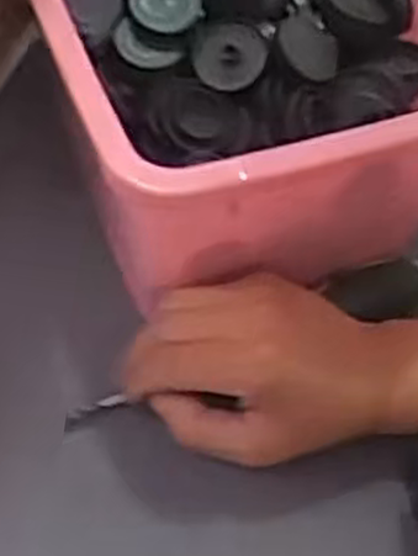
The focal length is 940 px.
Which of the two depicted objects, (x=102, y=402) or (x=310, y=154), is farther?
(x=102, y=402)

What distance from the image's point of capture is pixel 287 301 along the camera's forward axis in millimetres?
420

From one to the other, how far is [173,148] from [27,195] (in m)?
0.13

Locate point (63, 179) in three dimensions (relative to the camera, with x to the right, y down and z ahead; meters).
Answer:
(-0.080, -0.054, 0.516)

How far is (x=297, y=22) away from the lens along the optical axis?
1.436 feet

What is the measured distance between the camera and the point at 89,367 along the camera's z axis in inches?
17.90

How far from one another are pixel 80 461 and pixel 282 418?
0.334 feet

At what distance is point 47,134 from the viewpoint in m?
0.52

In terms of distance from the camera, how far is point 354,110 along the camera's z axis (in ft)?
1.39

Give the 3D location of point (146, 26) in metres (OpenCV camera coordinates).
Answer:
(-0.029, -0.113, 0.428)

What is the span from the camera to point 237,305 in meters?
0.41

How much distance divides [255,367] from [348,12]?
173 mm

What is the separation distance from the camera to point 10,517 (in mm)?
426

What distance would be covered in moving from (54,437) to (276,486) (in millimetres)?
107

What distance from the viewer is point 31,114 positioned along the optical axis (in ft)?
1.69

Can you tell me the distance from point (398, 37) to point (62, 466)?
9.96 inches

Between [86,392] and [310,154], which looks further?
[86,392]

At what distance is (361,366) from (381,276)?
7.4cm

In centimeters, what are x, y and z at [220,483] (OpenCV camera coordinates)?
(0.5, 9.7, 44.4)

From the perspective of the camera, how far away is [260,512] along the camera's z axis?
0.44 meters
